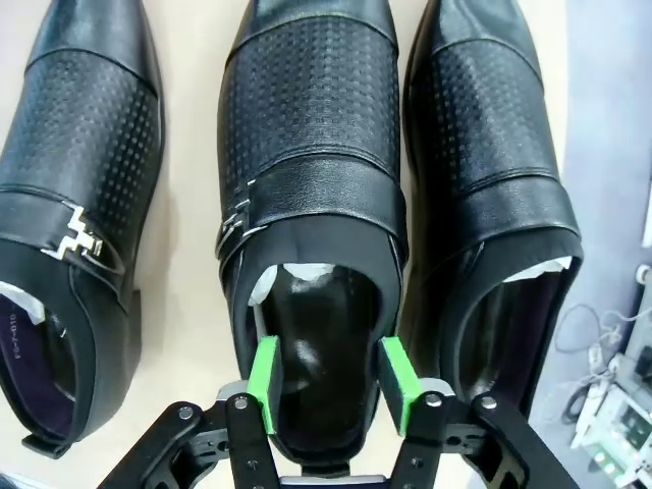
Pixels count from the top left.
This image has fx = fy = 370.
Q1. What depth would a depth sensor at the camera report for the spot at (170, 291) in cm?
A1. 21.7

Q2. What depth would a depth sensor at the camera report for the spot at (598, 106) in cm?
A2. 111.7

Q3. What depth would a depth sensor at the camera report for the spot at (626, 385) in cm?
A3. 141.1

